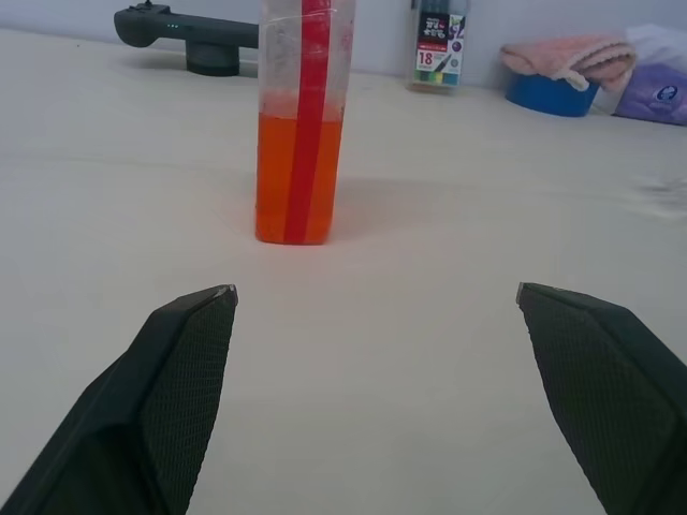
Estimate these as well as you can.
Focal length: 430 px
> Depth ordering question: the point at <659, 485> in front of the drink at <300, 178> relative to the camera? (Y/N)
Y
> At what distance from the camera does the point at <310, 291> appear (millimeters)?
About 202 mm
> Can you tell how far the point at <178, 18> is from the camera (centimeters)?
About 49.5 cm
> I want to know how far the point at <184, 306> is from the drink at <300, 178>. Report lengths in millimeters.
About 145 mm
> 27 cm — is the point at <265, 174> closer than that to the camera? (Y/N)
Y
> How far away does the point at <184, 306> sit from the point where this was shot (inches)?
About 3.2 in
